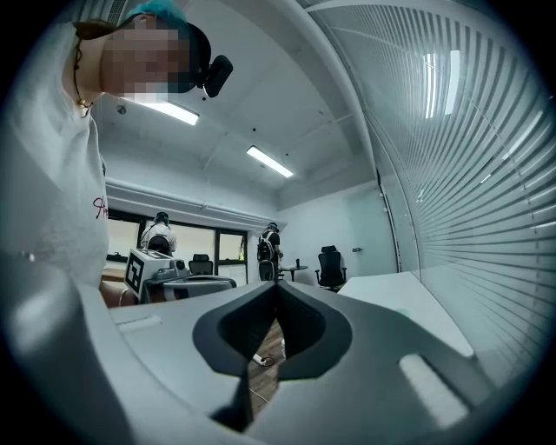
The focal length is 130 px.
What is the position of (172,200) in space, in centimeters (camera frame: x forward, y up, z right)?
(199.8, 32.3, -190.7)

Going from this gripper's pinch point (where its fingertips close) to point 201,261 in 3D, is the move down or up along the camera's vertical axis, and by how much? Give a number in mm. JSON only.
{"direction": "down", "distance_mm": 873}

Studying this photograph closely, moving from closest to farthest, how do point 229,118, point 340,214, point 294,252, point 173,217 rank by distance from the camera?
point 229,118 → point 173,217 → point 340,214 → point 294,252

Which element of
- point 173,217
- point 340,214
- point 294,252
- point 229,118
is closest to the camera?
point 229,118

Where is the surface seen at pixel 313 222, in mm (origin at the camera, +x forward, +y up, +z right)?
(3645, -133, 998)

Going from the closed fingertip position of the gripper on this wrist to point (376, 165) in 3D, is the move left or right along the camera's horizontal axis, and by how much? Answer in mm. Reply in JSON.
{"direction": "right", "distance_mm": 1692}

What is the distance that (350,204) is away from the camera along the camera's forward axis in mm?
2994

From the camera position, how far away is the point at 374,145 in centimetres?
136.5

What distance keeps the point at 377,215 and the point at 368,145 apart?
1.537 metres

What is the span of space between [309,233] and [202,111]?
12.342 feet

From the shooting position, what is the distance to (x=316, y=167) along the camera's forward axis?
12.323ft

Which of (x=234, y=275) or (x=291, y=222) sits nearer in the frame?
(x=234, y=275)

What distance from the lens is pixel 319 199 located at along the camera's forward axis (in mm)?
3644

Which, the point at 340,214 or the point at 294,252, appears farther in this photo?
the point at 294,252

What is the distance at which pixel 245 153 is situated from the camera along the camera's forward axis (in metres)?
2.969

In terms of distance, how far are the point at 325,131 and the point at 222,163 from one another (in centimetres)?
263.9

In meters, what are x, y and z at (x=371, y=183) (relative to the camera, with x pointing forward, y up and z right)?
(2.695, 0.818, 2.223)

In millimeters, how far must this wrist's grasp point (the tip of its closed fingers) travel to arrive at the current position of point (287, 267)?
3432

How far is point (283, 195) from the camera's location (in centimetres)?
465.3

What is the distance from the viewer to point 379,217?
2.472 m

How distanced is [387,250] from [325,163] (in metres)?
2.806

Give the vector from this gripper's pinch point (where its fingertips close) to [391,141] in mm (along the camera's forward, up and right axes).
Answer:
(613, 632, 860)

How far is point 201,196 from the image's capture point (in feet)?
9.309

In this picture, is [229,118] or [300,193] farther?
[300,193]

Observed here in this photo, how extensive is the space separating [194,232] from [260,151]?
2.427 meters

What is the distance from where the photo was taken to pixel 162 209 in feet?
6.894

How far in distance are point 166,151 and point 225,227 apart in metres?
2.372
